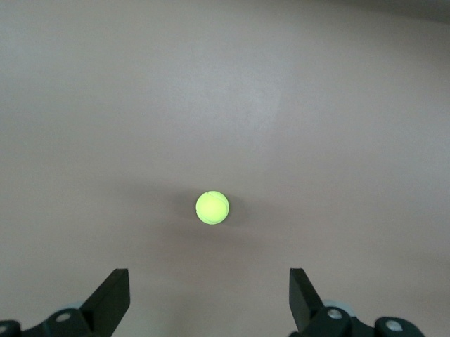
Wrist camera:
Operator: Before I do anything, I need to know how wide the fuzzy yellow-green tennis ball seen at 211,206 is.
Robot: roughly 2.4 inches
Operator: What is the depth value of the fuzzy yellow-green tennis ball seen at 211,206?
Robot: Somewhere near 19.6 inches.
